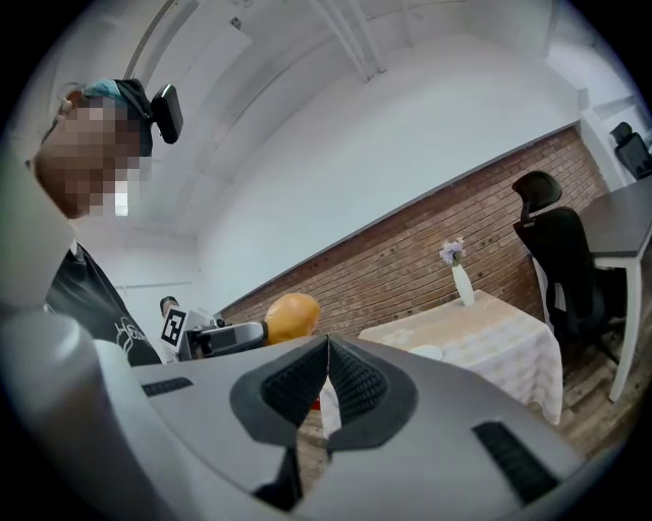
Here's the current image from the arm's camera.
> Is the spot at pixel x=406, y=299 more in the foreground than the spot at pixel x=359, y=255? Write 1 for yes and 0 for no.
1
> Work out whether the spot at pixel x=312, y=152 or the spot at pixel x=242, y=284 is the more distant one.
The spot at pixel x=242, y=284
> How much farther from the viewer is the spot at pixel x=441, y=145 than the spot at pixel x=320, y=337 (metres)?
0.67 m
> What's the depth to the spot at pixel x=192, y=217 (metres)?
2.23 m
